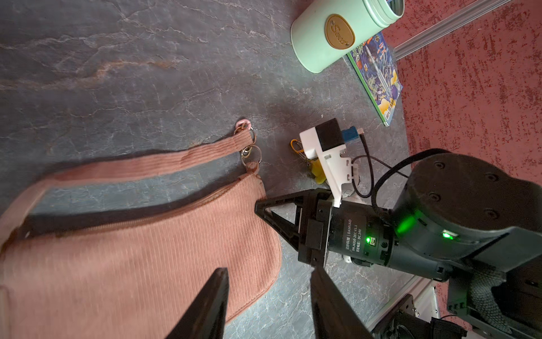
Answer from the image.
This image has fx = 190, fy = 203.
Between the spot at pixel (450, 103) and the spot at pixel (62, 293), the object deeper in the scene is the spot at pixel (450, 103).
As the crow flies, the spot at pixel (247, 210) to the spot at pixel (161, 148) is 12.8cm.
The distance between the lens and the spot at pixel (247, 210) is 26.2cm.
The spot at pixel (206, 250) has a depth from the camera of 22.8cm.
The spot at pixel (51, 279) is at a depth of 15.3cm.
The camera sees the spot at pixel (321, 306) at a depth of 7.7cm.
